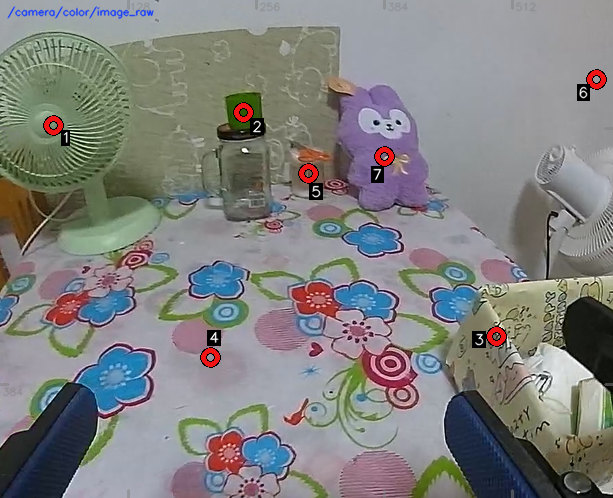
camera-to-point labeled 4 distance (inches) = 15.0
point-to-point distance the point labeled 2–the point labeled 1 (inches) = 10.1
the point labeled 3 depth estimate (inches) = 10.5
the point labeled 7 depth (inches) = 25.1
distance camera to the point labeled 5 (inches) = 26.6
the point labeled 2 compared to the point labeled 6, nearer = point labeled 2
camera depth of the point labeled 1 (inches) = 16.2
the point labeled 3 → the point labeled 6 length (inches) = 35.4
